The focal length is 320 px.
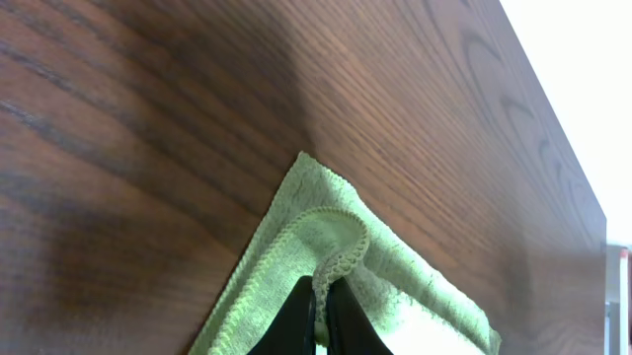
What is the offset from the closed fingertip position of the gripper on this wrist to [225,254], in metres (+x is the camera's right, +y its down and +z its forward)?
(-0.038, -0.001, 0.040)

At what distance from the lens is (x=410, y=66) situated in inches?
9.08

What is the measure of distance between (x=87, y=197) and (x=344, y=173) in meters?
0.120

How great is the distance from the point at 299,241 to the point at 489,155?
247 millimetres

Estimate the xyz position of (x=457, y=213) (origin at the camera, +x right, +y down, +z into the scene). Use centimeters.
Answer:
(11.8, 3.0, 27.2)

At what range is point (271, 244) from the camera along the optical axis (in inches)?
5.88

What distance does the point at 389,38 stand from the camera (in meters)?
0.214

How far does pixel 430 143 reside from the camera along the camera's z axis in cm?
24.5

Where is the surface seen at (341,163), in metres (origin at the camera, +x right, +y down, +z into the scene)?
(0.013, -0.008, 0.182)

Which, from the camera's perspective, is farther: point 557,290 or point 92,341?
point 557,290

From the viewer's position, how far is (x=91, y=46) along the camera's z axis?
106 mm

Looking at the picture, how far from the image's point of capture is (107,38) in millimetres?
109

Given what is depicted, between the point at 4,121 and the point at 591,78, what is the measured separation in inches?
23.44

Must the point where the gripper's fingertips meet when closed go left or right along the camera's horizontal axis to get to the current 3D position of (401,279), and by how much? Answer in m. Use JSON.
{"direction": "right", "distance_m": 0.056}

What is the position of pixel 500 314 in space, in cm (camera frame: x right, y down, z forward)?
(18.8, 14.1, 32.9)

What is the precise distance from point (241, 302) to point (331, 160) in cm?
8.4

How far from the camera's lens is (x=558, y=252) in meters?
0.484

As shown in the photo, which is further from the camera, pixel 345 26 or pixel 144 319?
pixel 345 26

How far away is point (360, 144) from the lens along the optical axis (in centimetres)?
19.3

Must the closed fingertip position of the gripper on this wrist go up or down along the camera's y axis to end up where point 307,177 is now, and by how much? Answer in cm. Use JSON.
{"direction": "up", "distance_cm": 3.4}

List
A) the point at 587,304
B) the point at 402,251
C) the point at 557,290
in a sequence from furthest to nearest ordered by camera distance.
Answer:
1. the point at 587,304
2. the point at 557,290
3. the point at 402,251

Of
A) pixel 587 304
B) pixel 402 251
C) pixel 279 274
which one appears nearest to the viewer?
pixel 279 274

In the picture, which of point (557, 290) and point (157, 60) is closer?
point (157, 60)

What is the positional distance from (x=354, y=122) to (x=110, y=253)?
5.34 inches

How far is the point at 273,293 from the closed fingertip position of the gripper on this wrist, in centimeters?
6.1

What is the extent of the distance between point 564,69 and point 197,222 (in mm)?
522

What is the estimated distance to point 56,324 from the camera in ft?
0.324
